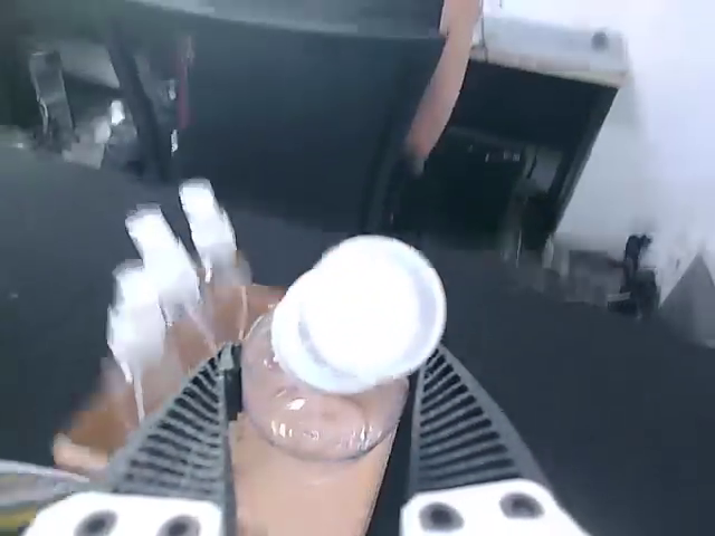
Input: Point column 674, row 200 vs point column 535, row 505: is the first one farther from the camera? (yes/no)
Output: yes
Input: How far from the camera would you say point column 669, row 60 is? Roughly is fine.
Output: 121 centimeters
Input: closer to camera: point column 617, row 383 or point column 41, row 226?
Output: point column 617, row 383
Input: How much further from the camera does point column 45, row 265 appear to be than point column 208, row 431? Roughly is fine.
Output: 32 centimeters
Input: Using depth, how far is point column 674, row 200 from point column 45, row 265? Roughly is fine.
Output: 142 centimeters
